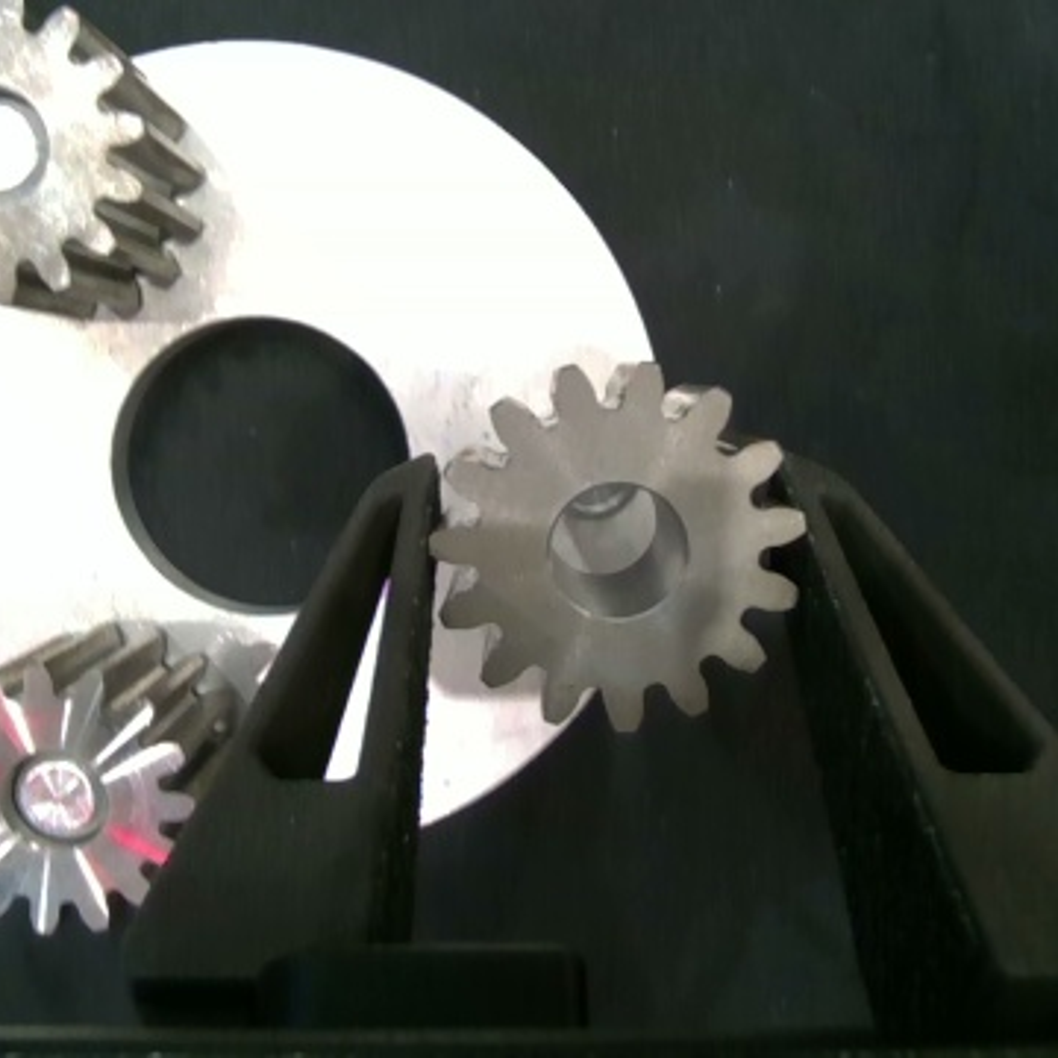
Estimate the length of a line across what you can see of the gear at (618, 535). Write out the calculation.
Actual size ≈ 3.5 cm
Edge pixels: (599, 691), (639, 365)
Size in the image = √((639 − 599)² + (691 − 365)²) = 328 px
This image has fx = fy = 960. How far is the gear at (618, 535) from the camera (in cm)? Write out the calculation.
Distance from the camera = focal length × actual size ÷ size in the image = 960 × 3.5 ÷ 328 = 10.2 cm
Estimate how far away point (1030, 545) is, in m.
0.172
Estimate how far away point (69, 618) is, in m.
0.165
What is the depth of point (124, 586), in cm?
16.4
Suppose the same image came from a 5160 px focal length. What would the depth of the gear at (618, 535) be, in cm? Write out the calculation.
Distance from the camera = focal length × actual size ÷ size in the image = 5160 × 3.5 ÷ 328 = 55.1 cm
